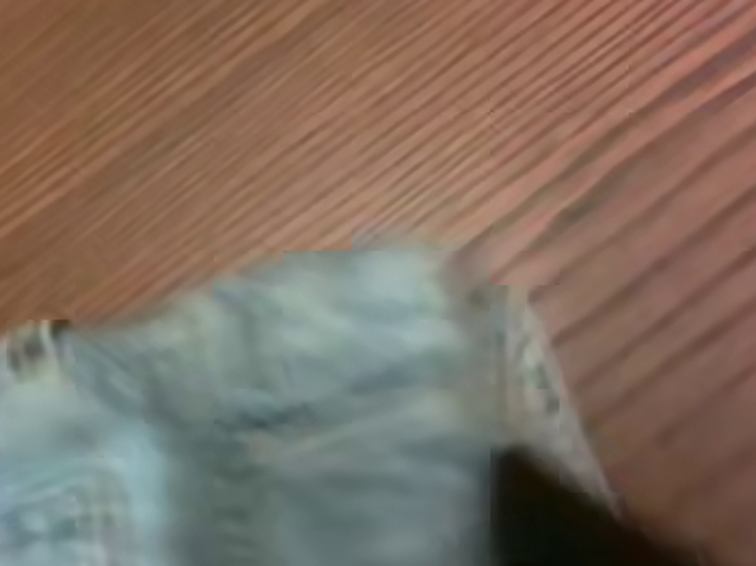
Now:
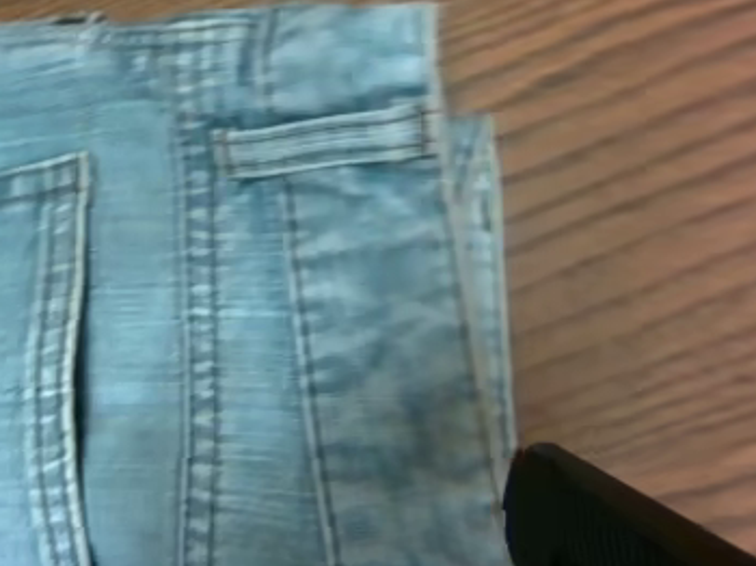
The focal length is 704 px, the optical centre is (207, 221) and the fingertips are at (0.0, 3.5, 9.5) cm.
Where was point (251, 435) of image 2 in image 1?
out of view
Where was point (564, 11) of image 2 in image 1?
[558, 136]
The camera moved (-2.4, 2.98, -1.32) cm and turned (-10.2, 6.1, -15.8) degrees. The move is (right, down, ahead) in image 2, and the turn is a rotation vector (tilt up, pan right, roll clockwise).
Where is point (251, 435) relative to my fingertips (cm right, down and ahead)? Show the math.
Match in image 1: out of view, so can't triangulate
Estimated depth ≈ 17.2 cm
Right of the camera = (x - centre x) · depth / focal length = (251 - 207) · 17.2 / 704 = 1.1 cm
Down from the camera = (y - centre y) · depth / focal length = (435 - 221) · 17.2 / 704 = 5.2 cm
Offset = (right, down, depth) - fingertips = (1.1, 5.2, 17.2) - (0.0, 3.5, 9.5) = (1.1, 1.7, 7.7) cm
Would the fingertips close on that exact spot? no
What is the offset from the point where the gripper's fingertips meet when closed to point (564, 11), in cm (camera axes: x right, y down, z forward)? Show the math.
Match in image 1: (558, 136)
Lens distortion: small
With the camera's turn undone = (558, 136) rotated by (10.2, -6.1, 15.8) degrees = (503, 102)
Shift in y = 102 - 11 = 91 px
Pixels from centre = 102 - 221 = -119 px
Depth = (focal length · move down - pixels from centre · move ahead) / shift = (704 · 2.98 - (-119) · (-1.32)) / 91 = (2097.92 - 157.08) / 91 = 1940.84 / 91 = 21.3 cm
Right of the camera = (x - centre x) · depth / focal length = (564 - 207) · 21.3 / 704 = 10.8 cm
Down from the camera = (y - centre y) · depth / focal length = (11 - 221) · 21.3 / 704 = -6.4 cm
Offset = (right, down, depth) - fingertips = (10.8, -6.4, 21.3) - (0.0, 3.5, 9.5) = (10.8, -9.9, 11.8) cm
Would the fingertips close on that exact spot? no
